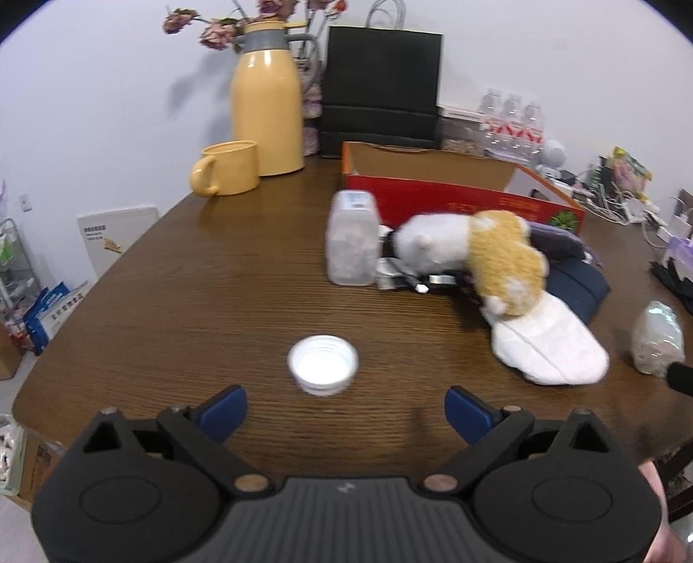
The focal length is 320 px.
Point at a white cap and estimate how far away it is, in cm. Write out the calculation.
Position in the image: (323, 362)
Edges: (288, 365), (357, 365)
Apparent span = 357 - 288 = 69 px
True span ~ 4.3 cm
Depth = focal length * true span / apparent span = 320 * 4.3 / 69 = 19.9 cm
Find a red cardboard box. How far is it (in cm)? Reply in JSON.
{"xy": [410, 182], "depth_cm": 32.4}
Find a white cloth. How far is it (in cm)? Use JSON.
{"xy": [547, 343], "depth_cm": 21.2}
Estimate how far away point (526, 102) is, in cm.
62.4
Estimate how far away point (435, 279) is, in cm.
26.8
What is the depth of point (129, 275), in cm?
29.6
